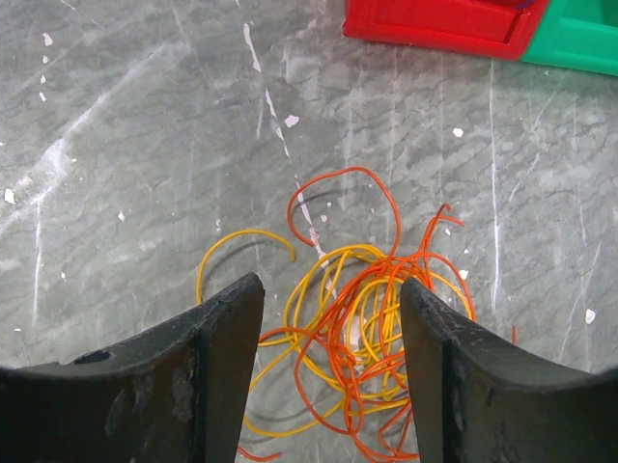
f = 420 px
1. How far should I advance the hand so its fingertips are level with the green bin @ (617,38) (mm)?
The gripper's remaining advance to be level with the green bin @ (617,38) is 198 mm.
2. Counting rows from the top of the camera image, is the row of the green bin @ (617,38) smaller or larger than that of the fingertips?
The row number is smaller for the green bin @ (617,38).
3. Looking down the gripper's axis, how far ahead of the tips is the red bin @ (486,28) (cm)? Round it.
The forward distance from the fingertips along the gripper's axis to the red bin @ (486,28) is 18 cm.
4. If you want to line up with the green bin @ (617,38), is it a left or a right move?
The lateral correction needed for the green bin @ (617,38) is to the right.
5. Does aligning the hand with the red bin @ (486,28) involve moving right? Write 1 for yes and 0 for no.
1
